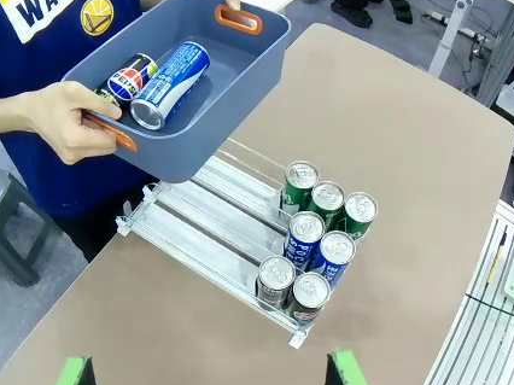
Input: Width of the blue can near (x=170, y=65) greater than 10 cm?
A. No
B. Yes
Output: A.
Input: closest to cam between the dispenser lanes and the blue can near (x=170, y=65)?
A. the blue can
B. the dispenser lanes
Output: A.
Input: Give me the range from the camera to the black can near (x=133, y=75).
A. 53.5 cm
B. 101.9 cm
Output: A.
